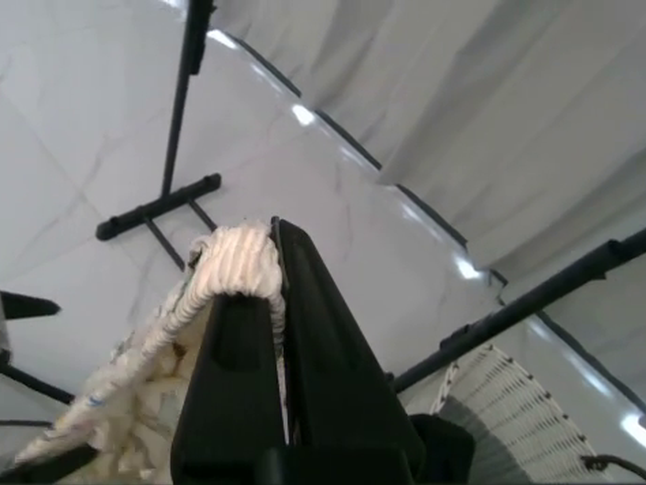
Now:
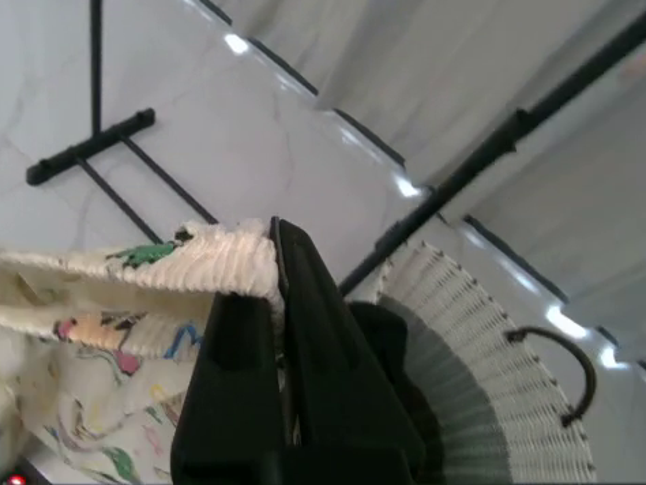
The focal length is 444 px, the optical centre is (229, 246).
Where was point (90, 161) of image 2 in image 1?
[156, 221]
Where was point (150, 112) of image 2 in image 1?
[217, 177]
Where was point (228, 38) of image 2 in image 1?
[295, 109]
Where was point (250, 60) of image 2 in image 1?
[315, 131]
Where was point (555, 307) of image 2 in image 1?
[632, 415]
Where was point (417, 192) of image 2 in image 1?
[479, 275]
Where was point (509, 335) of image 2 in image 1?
[586, 461]
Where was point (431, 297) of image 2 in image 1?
[496, 403]
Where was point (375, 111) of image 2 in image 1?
[439, 190]
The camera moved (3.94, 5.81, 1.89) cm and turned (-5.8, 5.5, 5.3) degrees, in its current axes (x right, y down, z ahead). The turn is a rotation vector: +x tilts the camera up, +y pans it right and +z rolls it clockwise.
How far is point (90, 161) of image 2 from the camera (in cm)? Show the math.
Match in image 1: (156, 221)
Lens distortion: small
With the camera's turn undone = (156, 221) rotated by (5.8, -5.5, -5.3) degrees = (106, 184)
Shift in y = 184 - 161 = 23 px
Pixels from centre = 184 - 246 = -62 px
Depth = (focal length · move down - pixels from centre · move ahead) / shift = (444 · 5.81 - (-62) · 1.89) / 23 = (2579.64 - (-117.18)) / 23 = 2696.82 / 23 = 117.3 cm
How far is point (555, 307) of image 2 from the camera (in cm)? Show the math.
Match in image 1: (632, 415)
Lens distortion: too large to triangulate
Depth by eye ≈ 137.2 cm
